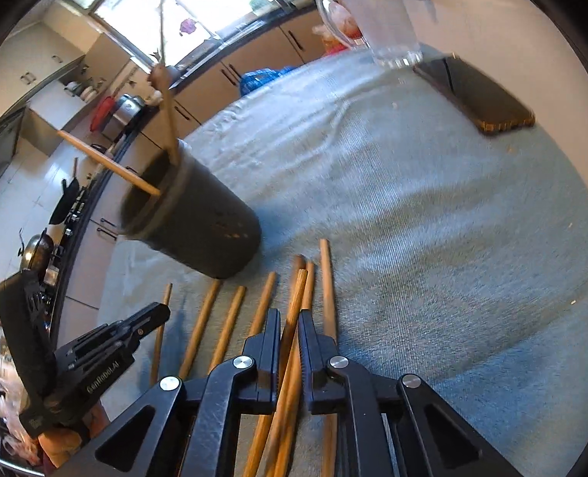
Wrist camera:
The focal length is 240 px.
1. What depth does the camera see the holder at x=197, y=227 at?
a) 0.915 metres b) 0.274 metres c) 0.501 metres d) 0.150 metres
d
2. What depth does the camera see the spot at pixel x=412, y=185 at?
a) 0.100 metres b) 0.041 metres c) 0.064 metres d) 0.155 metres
d
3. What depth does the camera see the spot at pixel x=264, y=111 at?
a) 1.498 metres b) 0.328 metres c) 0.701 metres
b
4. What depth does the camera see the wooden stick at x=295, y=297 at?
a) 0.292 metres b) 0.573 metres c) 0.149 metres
c
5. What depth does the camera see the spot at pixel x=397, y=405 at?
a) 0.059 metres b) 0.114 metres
a
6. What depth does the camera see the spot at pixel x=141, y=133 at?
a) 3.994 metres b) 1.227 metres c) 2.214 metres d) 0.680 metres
b
